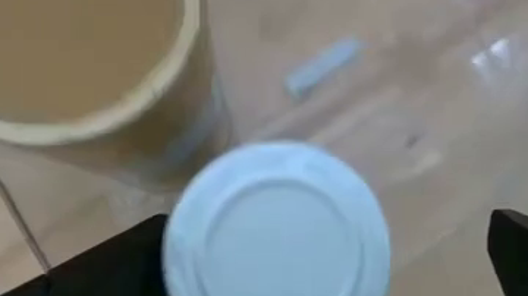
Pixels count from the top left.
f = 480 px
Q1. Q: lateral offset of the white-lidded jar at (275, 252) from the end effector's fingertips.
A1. left 0.5 in

